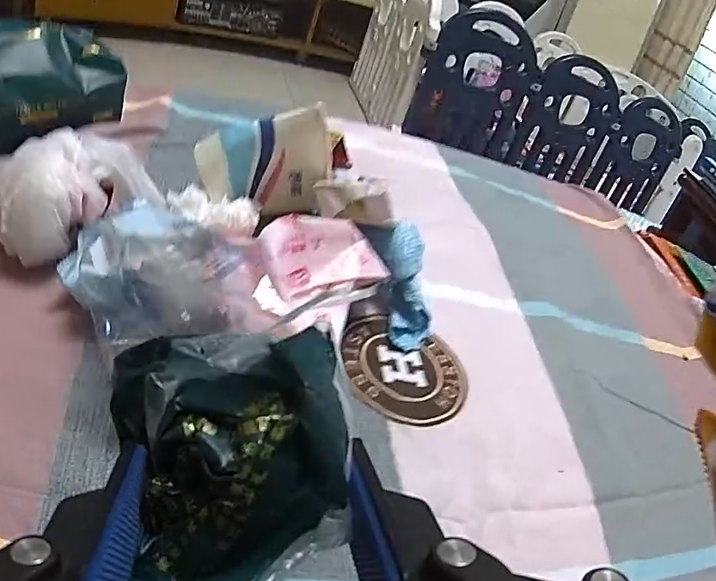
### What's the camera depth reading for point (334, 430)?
10.2 cm

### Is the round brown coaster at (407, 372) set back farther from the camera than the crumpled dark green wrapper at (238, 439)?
yes

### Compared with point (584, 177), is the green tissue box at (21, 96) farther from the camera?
no

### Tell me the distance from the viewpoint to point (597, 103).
163.7 cm

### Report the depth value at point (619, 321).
44.6 cm

